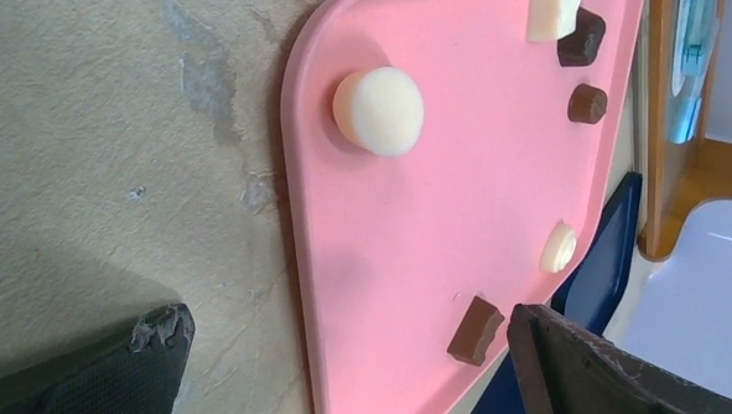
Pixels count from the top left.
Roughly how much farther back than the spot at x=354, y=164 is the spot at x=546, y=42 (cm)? 9.0 centimeters
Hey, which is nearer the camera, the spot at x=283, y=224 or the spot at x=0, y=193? the spot at x=0, y=193
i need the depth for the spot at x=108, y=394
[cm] 10.5 centimeters
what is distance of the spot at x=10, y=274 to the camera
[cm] 11.4 centimeters
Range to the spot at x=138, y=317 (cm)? 14.0 centimeters
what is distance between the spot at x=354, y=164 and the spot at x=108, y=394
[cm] 10.9 centimeters
